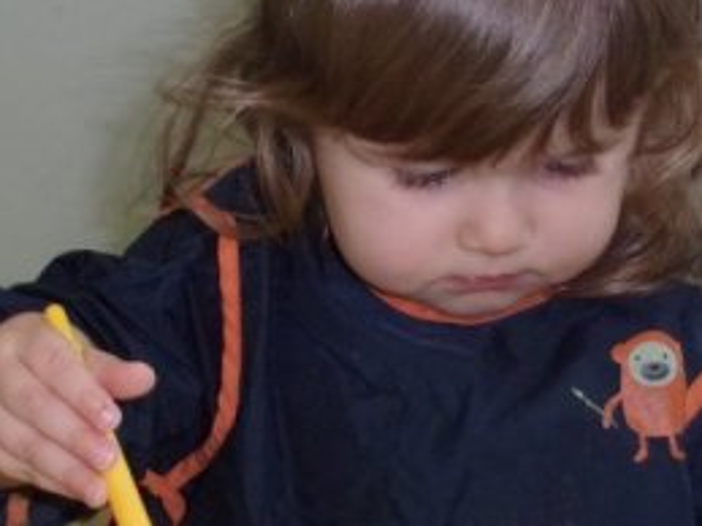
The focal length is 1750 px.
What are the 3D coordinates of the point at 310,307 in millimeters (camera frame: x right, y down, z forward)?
(-23, 25, 986)

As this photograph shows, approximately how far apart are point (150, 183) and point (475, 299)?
961 millimetres

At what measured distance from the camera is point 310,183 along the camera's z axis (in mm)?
939

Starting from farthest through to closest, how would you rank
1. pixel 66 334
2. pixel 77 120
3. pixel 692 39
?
1. pixel 77 120
2. pixel 692 39
3. pixel 66 334

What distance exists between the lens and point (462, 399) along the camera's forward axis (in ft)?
3.17

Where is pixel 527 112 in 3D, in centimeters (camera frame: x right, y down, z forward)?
(8, -7, 80)

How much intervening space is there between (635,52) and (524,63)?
2.5 inches

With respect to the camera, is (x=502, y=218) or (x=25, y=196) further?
(x=25, y=196)

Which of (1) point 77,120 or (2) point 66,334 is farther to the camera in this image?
(1) point 77,120

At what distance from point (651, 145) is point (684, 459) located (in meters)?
0.17

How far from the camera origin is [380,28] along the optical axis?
2.66 feet

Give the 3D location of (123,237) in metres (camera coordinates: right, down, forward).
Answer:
(-0.26, -0.03, 2.01)

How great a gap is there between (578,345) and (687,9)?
199 mm

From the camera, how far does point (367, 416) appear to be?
973 millimetres

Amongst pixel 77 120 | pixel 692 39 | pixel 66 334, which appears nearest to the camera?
pixel 66 334

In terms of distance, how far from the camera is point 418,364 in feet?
3.19

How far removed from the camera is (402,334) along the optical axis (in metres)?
0.98

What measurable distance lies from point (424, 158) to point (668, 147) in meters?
0.15

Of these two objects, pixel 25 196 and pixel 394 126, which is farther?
pixel 25 196

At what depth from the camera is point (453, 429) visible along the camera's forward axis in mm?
963

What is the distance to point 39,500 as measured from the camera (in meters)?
0.81

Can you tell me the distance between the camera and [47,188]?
6.61 ft

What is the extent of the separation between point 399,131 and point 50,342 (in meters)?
0.20
